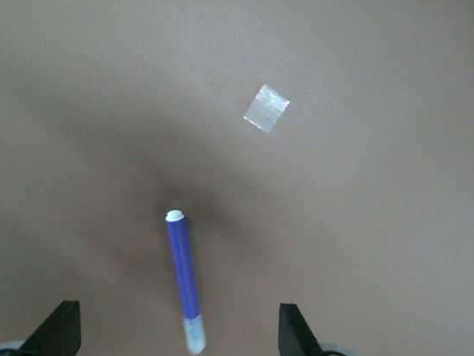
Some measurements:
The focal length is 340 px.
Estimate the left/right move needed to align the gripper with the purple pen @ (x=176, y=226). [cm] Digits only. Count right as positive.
-1.0

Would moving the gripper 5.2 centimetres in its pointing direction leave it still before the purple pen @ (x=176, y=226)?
Yes.

